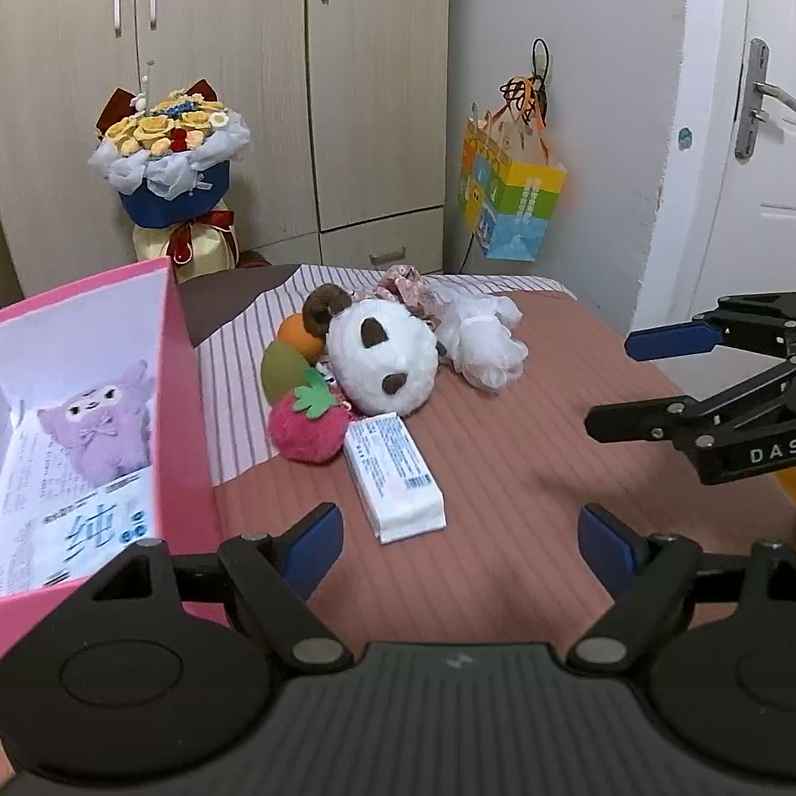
[request] If you crop this photo from the bottom edge upward, is the flower bouquet the last of the two to be cut away, compared with the purple plush at (101, 427)?
[reply] yes
[request] If you sort the white panda plush at (384, 360) and the flower bouquet by x ascending, which is at index 0, the flower bouquet or the white panda plush at (384, 360)?
[reply] the flower bouquet
[request] Measuring horizontal pixel position from the image's left edge, is the flower bouquet farther from that edge than the white panda plush at (384, 360)?
[reply] no
[request] If the true camera distance of the flower bouquet were mistakenly recorded as the distance of the purple plush at (101, 427), would the recorded value for the purple plush at (101, 427) be too low or too high?
[reply] too high
[request] Under the rule 'ignore the flower bouquet unless it is the farther of it and the white panda plush at (384, 360) from the lens', is the flower bouquet ignored?
[reply] no
[request] After spinning the image a full circle, would the purple plush at (101, 427) lie right or left of centre?
[reply] left
